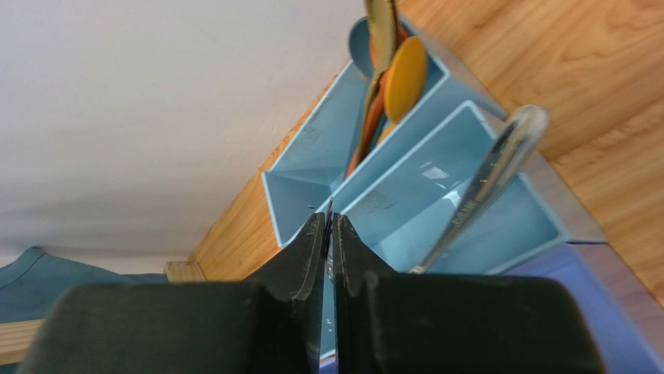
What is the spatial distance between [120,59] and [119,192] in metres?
0.204

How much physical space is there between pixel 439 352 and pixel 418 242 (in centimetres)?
22.6

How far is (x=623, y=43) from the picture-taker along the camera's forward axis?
0.569 feet

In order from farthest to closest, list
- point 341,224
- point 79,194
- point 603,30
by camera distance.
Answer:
point 79,194 → point 603,30 → point 341,224

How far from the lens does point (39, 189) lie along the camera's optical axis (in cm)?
37.8

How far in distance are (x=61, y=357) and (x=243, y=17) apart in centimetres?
29.5

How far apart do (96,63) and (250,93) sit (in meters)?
0.133

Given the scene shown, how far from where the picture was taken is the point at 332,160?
303mm

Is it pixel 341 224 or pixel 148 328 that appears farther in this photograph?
pixel 341 224

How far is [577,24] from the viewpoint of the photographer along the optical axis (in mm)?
191

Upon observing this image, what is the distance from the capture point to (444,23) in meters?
0.260

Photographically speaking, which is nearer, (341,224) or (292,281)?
(292,281)

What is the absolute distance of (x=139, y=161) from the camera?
1.261 ft

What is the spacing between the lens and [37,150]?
1.092 ft

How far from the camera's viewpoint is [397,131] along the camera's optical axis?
18.7cm

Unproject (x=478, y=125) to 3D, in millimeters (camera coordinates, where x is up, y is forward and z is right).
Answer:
(32, 175, 79)

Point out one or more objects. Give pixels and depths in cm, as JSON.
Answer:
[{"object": "silver handle", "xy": [483, 183], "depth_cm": 14.1}, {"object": "tray", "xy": [311, 155], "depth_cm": 29.0}]

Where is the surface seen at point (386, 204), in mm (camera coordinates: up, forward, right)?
(-12, 223, 39)
